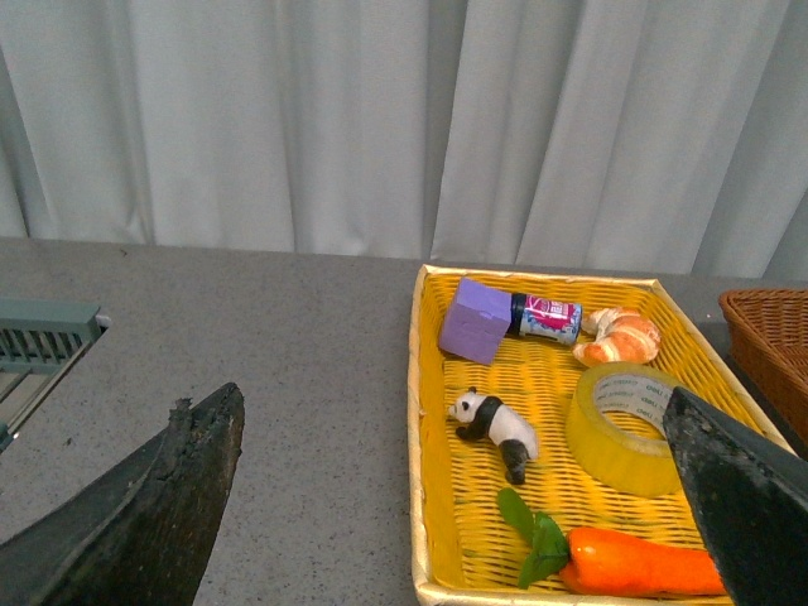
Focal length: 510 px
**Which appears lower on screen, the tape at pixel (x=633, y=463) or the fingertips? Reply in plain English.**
The tape at pixel (x=633, y=463) is lower in the 2D image.

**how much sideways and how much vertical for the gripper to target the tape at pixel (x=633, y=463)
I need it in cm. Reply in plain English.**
Move the gripper 17.0 cm to the right and 23.3 cm down.

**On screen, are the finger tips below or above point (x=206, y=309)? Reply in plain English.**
The finger tips appear below point (x=206, y=309) in the photo.

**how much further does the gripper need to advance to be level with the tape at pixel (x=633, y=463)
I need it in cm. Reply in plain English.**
The tape at pixel (x=633, y=463) is 20.1 cm ahead.

